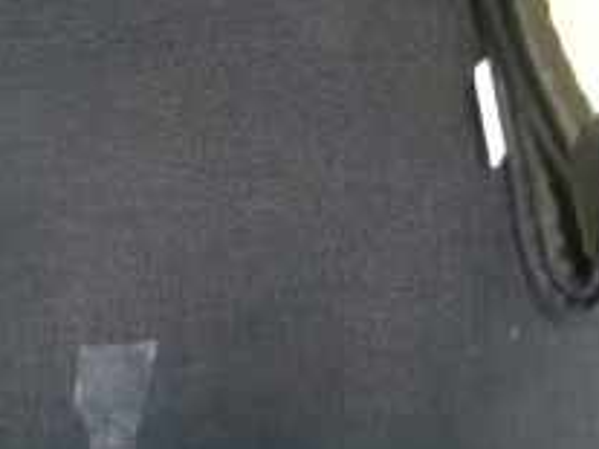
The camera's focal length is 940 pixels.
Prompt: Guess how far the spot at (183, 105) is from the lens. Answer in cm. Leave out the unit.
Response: 21.8

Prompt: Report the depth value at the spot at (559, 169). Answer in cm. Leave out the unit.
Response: 25.0

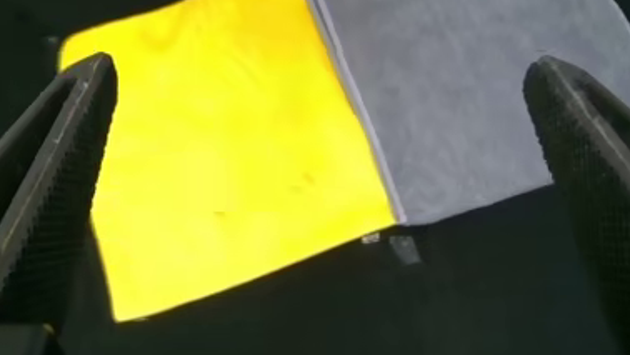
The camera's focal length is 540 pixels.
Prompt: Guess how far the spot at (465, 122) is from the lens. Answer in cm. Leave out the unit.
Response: 52.9

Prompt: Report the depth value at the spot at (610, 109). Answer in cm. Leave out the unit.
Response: 10.6

